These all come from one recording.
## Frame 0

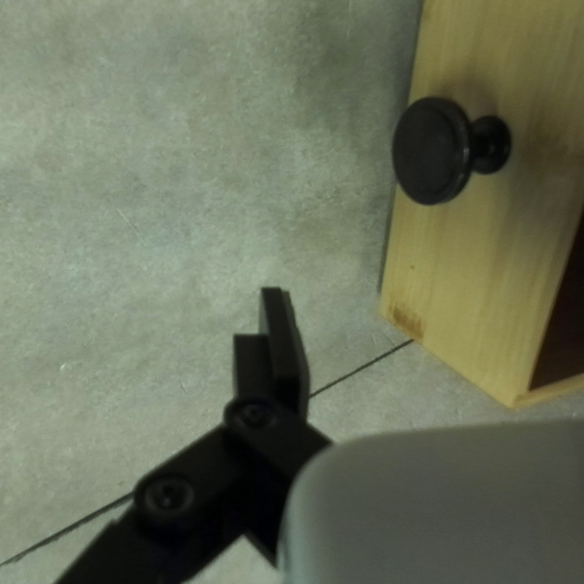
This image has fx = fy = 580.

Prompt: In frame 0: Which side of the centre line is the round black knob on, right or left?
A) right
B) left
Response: A

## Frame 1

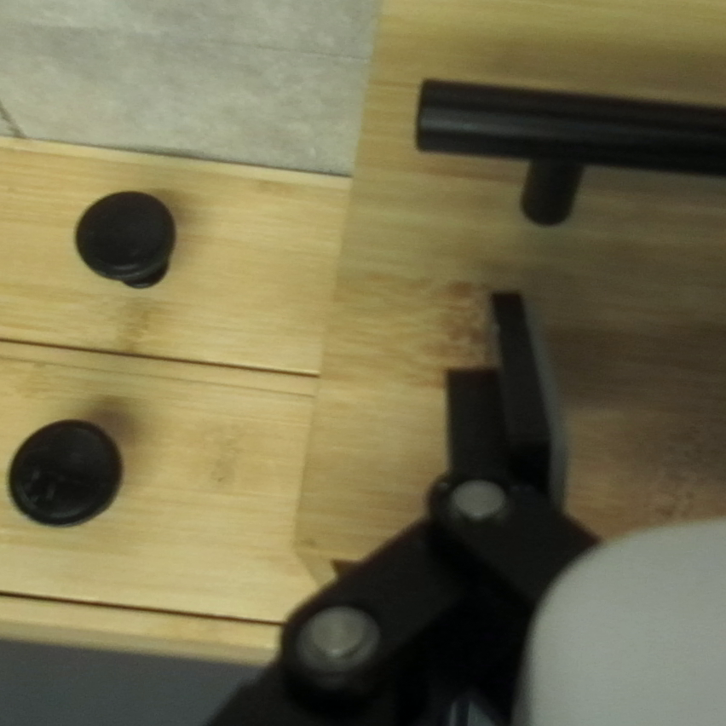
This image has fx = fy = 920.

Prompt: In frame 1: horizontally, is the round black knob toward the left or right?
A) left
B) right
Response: A

